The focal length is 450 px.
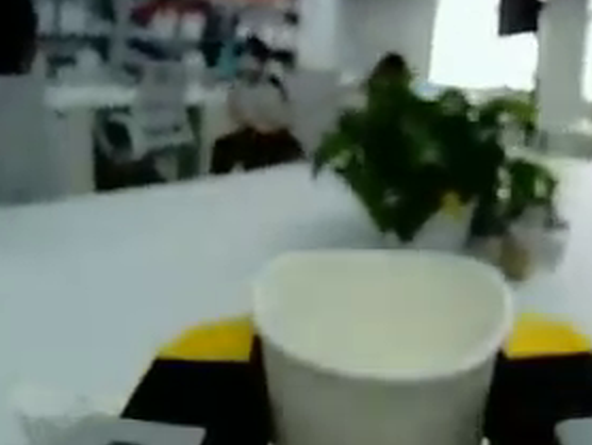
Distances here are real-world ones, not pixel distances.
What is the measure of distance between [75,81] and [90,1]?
0.91 meters

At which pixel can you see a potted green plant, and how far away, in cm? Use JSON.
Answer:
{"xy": [433, 160], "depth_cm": 58.0}

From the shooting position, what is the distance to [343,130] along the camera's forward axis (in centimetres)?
69.7

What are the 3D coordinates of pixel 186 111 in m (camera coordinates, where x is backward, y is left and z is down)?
(-2.852, 0.728, -0.693)

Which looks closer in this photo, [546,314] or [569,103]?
[546,314]

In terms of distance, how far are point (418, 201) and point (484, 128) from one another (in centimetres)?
14.5

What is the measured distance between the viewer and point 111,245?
73.0 centimetres

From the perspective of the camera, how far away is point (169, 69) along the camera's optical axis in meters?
2.68

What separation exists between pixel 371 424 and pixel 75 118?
2.79 meters

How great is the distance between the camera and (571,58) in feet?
14.65

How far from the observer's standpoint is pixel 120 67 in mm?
4701

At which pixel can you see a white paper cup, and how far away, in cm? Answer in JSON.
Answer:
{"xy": [380, 433], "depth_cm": 8.0}

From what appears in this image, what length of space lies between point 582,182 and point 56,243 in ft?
4.81

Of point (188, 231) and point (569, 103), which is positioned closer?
point (188, 231)

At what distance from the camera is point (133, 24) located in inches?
182.77

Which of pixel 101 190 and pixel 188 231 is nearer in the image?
pixel 188 231

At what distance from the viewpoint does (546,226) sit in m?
0.66

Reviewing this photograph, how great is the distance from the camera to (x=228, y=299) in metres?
0.61

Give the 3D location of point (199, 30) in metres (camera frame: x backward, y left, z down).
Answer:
(-5.210, 1.266, -2.309)
